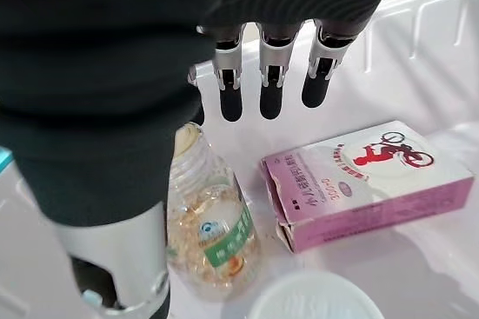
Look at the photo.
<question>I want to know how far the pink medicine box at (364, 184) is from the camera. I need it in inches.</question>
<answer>about 6.5 in</answer>
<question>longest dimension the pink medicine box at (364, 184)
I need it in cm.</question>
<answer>about 11.2 cm</answer>
